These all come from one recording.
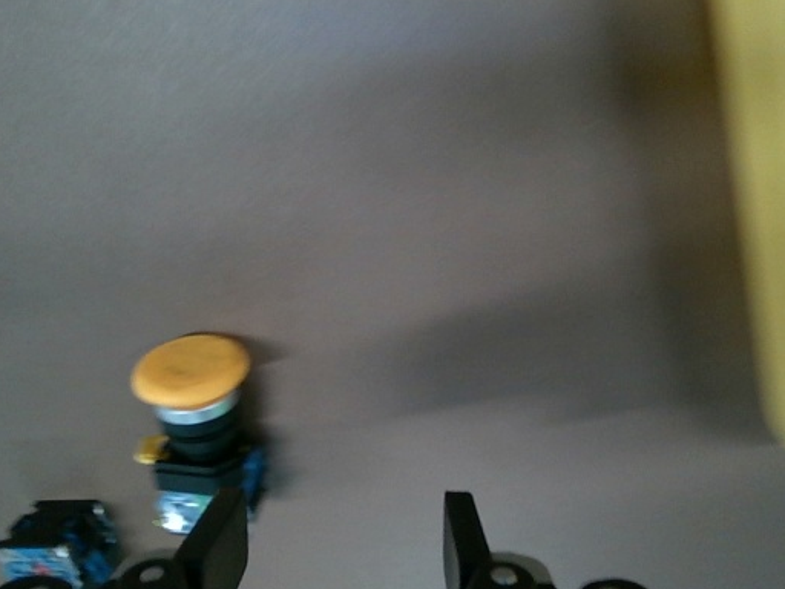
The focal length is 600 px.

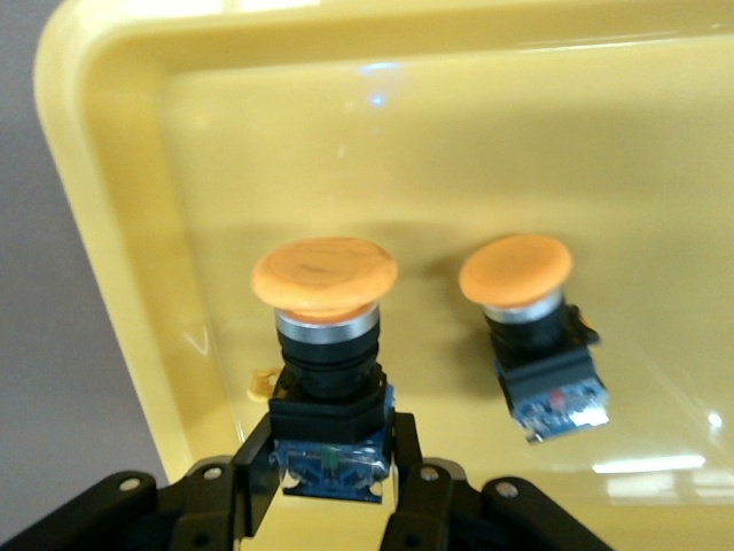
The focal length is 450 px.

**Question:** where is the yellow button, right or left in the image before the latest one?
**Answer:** left

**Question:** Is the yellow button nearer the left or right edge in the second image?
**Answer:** right

